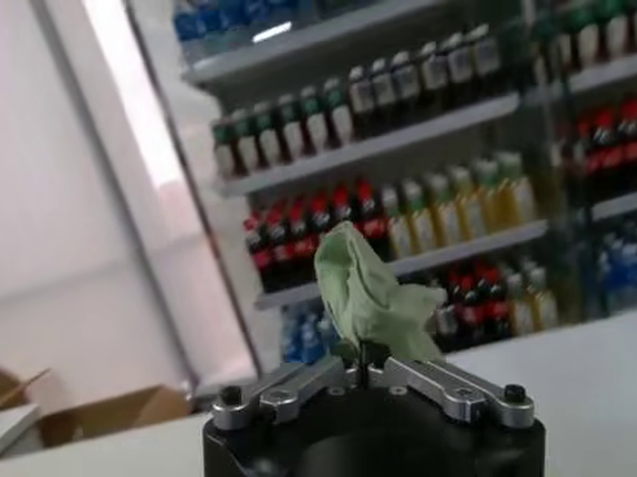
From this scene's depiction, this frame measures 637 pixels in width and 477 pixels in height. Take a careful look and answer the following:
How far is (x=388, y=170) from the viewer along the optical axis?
149.1cm

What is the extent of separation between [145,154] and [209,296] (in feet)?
2.230

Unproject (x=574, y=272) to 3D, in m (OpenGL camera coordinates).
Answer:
(0.710, -0.095, -1.157)

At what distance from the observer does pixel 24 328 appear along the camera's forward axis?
82.82 inches

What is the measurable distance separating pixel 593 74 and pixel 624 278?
581mm

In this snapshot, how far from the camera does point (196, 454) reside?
53.6 cm

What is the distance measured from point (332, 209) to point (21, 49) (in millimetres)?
1536

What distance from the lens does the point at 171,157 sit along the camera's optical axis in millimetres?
1851

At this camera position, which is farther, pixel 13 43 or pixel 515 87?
pixel 13 43

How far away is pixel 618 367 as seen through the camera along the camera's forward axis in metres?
0.454

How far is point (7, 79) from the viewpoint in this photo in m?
1.838

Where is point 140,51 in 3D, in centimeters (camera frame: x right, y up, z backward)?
(-46.3, 48.8, -113.4)

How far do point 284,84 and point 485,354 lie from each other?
123.9cm

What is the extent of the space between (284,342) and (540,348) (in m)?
0.928

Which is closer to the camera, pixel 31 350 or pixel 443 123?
pixel 443 123

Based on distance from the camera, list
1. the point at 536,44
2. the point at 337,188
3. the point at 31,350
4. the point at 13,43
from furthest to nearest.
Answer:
the point at 31,350, the point at 13,43, the point at 337,188, the point at 536,44

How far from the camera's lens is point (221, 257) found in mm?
1222

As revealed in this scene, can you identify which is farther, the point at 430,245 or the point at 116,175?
the point at 116,175

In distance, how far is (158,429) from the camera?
0.623 m

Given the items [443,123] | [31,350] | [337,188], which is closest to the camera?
[443,123]

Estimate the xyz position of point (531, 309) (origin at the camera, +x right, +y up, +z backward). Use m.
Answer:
(0.639, -0.212, -1.254)

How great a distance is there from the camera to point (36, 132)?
6.166 feet

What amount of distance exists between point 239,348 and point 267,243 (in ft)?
2.970
